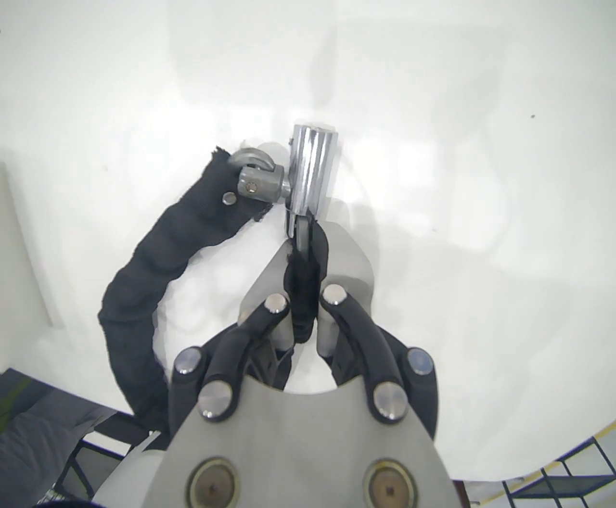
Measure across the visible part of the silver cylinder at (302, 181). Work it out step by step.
True span ≈ 1.6 cm
Edge pixels: (289, 179), (326, 186)
Span in pixels = √((326 - 289)² + (186 - 179)²) = 38 px
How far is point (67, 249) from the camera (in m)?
0.14
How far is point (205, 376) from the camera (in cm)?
6.8
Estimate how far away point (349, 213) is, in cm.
11.4
